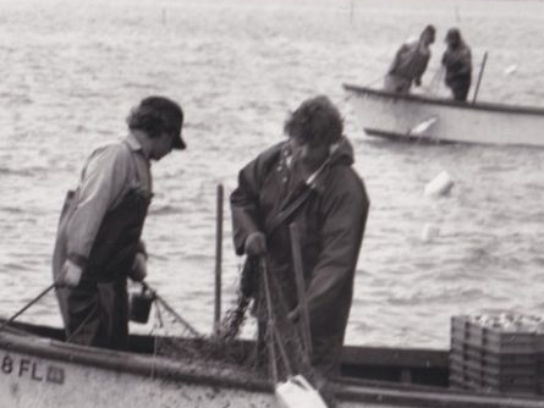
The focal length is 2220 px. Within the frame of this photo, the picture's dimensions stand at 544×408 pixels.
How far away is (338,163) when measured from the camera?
10.9m

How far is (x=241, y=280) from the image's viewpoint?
1136 centimetres

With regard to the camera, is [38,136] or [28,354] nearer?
[28,354]

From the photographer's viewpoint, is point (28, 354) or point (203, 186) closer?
point (28, 354)

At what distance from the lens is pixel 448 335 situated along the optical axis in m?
18.7

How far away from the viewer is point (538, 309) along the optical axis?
2056 centimetres

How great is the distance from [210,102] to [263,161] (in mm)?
41220

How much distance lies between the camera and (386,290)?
68.9ft

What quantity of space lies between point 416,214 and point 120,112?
20.7 metres

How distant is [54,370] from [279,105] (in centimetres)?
3994

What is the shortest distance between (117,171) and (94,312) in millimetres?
855

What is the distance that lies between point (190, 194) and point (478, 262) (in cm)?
688

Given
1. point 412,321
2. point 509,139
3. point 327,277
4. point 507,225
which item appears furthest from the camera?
point 509,139

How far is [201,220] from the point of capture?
26.7 metres

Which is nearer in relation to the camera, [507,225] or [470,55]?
[507,225]

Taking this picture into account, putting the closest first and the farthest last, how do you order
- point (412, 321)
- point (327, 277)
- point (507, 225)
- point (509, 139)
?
point (327, 277), point (412, 321), point (507, 225), point (509, 139)

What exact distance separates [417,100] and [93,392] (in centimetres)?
2297

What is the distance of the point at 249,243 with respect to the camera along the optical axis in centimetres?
1080

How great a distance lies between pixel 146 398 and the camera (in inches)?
450

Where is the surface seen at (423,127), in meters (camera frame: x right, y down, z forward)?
(2.34, -1.18, 34.34)

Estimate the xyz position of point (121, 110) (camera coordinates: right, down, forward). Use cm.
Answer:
(-332, -207, 4924)

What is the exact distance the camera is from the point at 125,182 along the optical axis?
1123 cm

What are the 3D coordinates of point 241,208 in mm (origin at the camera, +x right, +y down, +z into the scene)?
(-152, 21, 11066)
